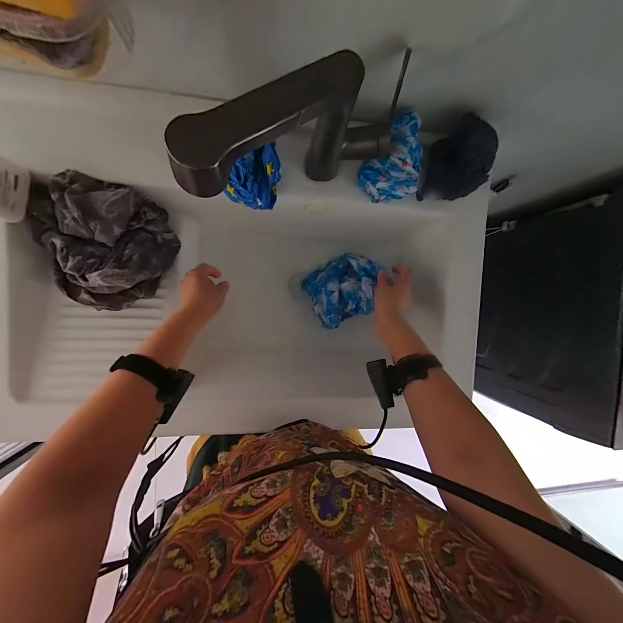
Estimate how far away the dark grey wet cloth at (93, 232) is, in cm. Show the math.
Opposite edges: (32, 238), (178, 238)
Physical span ≈ 22.2 cm
Apparent span = 178 - 32 = 146 px
Focal length ≈ 270 px
Distance from the camera = focal length · physical span / apparent span = 270 · 22.2 / 146 = 41.1 cm
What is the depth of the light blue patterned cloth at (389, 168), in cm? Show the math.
Opposite edges: (402, 109), (384, 202)
Physical span ≈ 14.5 cm
Apparent span = √((402 - 384)² + (202 - 109)²) = 95 px
Distance from the camera = focal length · physical span / apparent span = 270 · 14.5 / 95 = 41.2 cm
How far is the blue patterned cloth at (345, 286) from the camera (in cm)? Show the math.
Opposite edges: (311, 303), (380, 268)
Physical span ≈ 15.9 cm
Apparent span = √((380 - 311)² + (303 - 268)²) = 77 px
Distance from the camera = focal length · physical span / apparent span = 270 · 15.9 / 77 = 55.8 cm
